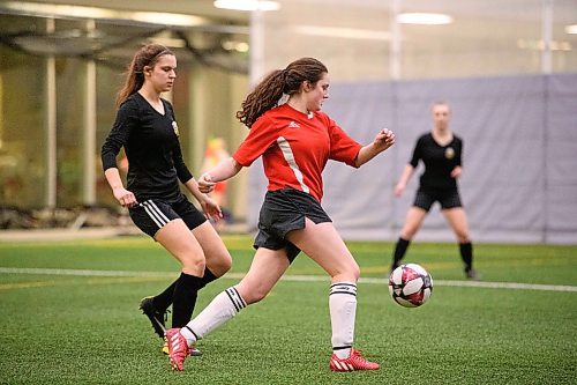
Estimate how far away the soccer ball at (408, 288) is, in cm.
824.2
